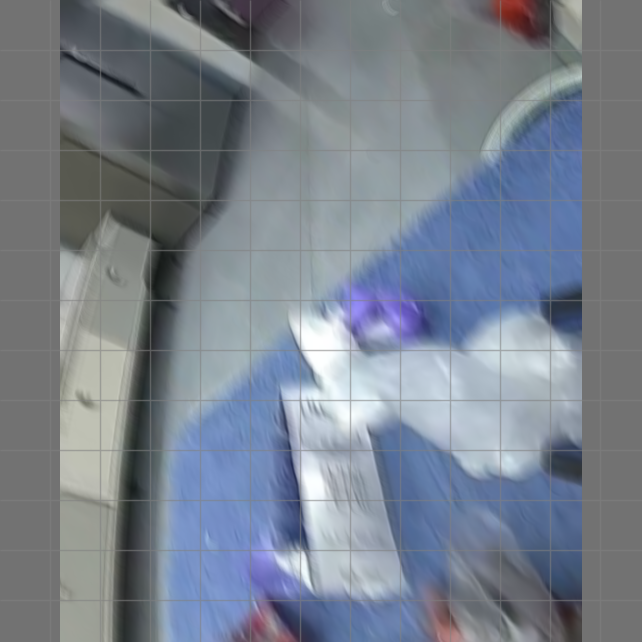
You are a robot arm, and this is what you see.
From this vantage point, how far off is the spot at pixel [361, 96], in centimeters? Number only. 176
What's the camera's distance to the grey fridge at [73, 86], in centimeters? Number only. 205
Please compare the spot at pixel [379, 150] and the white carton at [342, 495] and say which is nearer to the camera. white carton at [342, 495]
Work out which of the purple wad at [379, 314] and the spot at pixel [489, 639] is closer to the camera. spot at pixel [489, 639]
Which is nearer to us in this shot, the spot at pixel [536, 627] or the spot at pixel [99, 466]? spot at pixel [536, 627]
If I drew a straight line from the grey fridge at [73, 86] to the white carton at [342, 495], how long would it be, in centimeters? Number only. 230
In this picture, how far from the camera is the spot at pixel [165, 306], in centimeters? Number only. 238
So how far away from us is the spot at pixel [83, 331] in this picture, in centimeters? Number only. 194
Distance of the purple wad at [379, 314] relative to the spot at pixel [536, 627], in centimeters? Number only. 21
